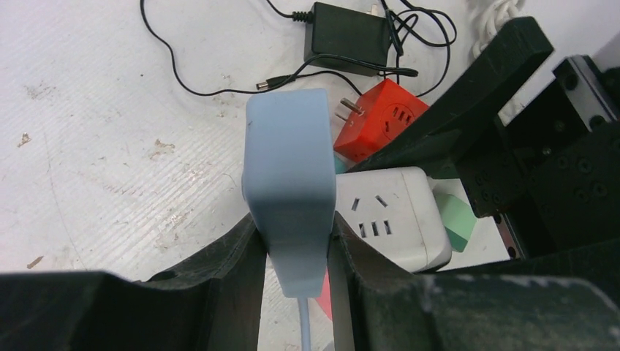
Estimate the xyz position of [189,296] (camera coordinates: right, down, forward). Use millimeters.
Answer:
(-23, 22, 60)

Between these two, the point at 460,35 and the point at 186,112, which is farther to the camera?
the point at 460,35

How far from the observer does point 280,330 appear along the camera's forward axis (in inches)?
11.10

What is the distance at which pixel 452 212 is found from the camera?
0.302m

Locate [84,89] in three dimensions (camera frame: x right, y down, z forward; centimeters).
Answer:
(-17.6, -7.1, 24.6)

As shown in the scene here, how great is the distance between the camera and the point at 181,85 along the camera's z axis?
0.867 ft

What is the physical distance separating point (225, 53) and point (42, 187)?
0.179m

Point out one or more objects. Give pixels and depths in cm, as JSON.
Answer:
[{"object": "red cube adapter", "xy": [381, 128], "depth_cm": 24.6}, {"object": "black adapter", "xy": [346, 33], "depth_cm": 27.2}, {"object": "light blue power strip", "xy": [289, 190], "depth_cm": 9.5}]

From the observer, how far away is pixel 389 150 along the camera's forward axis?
0.570 feet

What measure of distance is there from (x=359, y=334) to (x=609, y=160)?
0.117 metres

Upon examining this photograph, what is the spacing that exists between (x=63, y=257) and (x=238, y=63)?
0.209 meters

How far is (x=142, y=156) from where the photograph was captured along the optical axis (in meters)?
0.256

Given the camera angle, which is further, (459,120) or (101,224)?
(101,224)

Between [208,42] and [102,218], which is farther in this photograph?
[208,42]

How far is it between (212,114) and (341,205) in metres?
0.163

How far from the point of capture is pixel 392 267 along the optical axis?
0.265 ft

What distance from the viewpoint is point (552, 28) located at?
0.373 m

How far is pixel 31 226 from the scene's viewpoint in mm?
235
